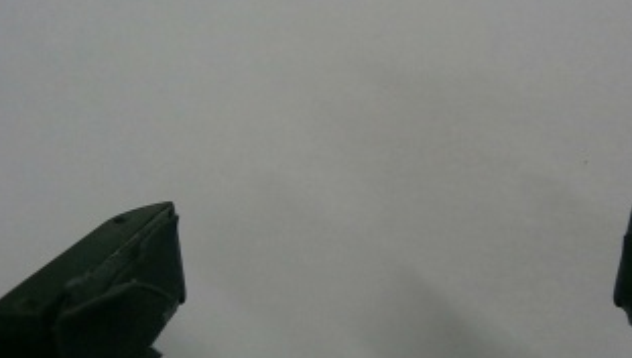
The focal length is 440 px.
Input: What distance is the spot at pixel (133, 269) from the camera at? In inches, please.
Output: 3.0 in
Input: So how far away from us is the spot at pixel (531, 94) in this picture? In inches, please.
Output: 6.9 in
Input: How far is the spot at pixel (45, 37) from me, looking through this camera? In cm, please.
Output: 23.2 cm
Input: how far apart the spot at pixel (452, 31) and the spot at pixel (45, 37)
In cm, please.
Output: 19.8 cm
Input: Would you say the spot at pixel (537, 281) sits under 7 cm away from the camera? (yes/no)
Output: no
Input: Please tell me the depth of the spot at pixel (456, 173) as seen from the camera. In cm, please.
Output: 16.4 cm
